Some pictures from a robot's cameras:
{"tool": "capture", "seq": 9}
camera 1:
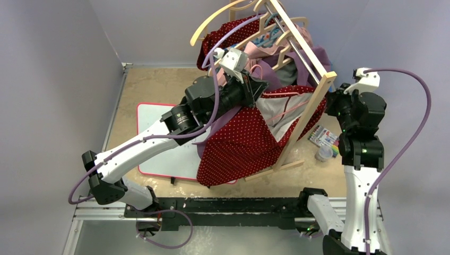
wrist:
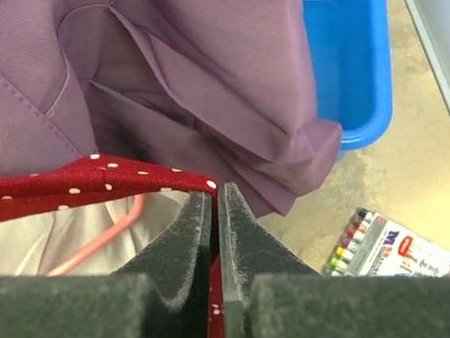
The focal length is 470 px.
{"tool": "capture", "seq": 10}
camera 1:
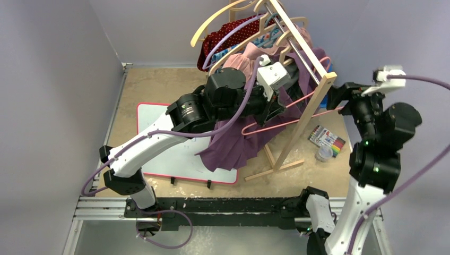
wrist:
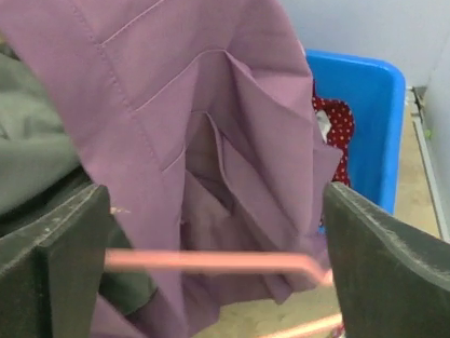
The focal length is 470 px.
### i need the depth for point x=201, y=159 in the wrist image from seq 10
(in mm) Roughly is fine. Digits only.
396

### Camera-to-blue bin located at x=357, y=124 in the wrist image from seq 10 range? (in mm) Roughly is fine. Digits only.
744

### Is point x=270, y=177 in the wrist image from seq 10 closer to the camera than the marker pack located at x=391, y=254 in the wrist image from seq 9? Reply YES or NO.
YES

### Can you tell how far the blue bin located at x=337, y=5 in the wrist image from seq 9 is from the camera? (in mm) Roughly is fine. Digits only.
612

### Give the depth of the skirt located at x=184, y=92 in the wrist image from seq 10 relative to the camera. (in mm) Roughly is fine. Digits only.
291

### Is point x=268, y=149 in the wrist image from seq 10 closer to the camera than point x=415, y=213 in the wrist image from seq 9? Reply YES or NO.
YES

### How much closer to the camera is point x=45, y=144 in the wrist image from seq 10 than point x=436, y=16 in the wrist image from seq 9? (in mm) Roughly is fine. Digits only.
347

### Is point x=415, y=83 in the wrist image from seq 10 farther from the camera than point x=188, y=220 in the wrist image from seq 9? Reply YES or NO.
YES

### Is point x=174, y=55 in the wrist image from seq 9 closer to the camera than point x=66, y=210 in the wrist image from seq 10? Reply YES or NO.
NO

